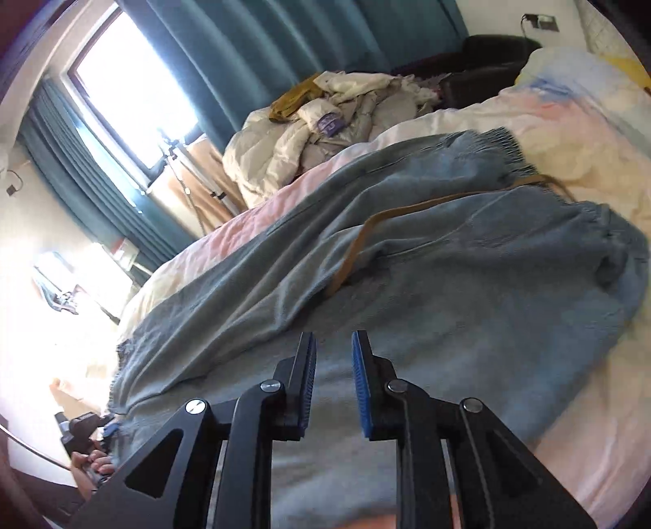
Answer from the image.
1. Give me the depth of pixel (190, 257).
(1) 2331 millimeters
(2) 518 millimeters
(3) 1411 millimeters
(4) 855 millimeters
2
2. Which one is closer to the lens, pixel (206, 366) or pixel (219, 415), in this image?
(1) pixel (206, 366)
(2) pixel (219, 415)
2
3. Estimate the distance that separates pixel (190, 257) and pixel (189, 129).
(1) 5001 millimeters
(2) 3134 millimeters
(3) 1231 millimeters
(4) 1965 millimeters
3
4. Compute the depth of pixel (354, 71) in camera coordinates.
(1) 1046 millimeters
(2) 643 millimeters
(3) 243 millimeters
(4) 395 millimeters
1
